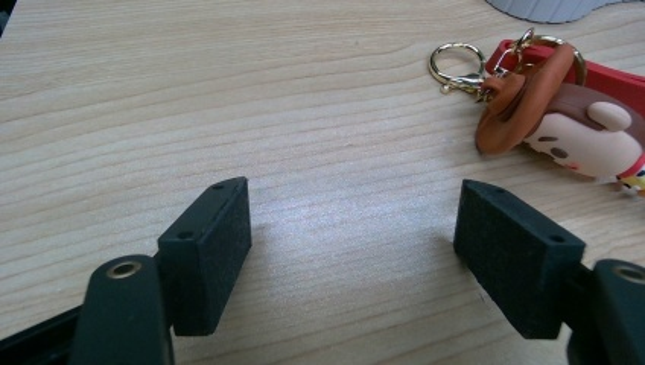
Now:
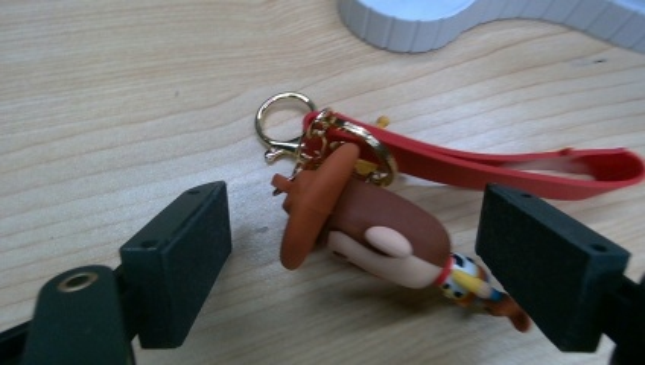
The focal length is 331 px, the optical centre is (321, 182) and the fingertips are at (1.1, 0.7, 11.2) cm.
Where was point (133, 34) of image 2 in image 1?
[312, 1]
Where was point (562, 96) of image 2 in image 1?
out of view
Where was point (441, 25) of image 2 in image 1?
out of view
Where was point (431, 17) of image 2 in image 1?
out of view
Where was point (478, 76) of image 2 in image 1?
[614, 42]
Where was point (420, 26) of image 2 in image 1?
out of view
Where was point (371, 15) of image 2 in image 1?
out of view
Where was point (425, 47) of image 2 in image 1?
[562, 19]
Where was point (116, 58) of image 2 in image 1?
[302, 17]
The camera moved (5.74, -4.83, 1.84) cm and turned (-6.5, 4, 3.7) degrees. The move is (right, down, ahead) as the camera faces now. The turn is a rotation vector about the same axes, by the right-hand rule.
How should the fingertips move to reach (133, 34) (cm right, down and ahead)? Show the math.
In image 1: (312, 1)
Lens distortion: small
Without the rotation = (312, 1) rotated by (6.5, -4, -3.7) degrees = (273, -51)
Shift in x = 273 − 133 = 140 px
Pixels from centre = 273 − 321 = -48 px
Depth = (focal length × move right − pixels from centre × move ahead) ÷ shift = (331 × 5.74 − (-48) × 1.84) ÷ 140 = (1899.94 − (-88.32)) ÷ 140 = 1988.26 ÷ 140 = 14.2 cm
Right of the camera = (x − centre x) × depth ÷ focal length = (133 − 321) × 14.2 ÷ 331 = -8.1 cm
Down from the camera = (y − centre y) × depth ÷ focal length = (34 − 182) × 14.2 ÷ 331 = -6.3 cm
Offset = (right, down, depth) − fingertips = (-8.1, -6.3, 14.2) − (1.1, 0.7, 11.2) = (-9.2, -7.0, 3.0) cm
Between the fingers? no
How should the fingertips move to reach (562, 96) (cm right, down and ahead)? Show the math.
In image 1: out of view, so can't triangulate
Depth by eye ≈ 13.5 cm
Right of the camera ≈ 10.0 cm
Down from the camera ≈ -3.5 cm
Offset = (right, down, depth) − fingertips = (10.0, -3.5, 13.5) − (1.1, 0.7, 11.2) = (8.9, -4.2, 2.3) cm
Between the fingers? no
